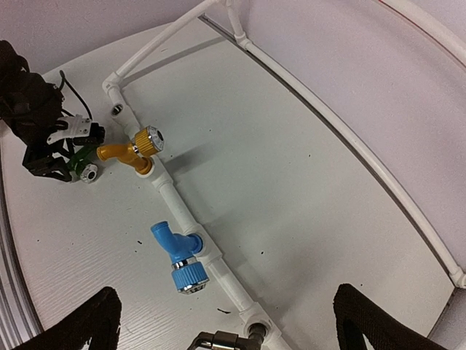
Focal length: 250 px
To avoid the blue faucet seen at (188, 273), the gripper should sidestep right.
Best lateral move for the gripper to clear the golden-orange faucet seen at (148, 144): right.
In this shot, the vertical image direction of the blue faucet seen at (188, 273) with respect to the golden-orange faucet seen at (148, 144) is down.
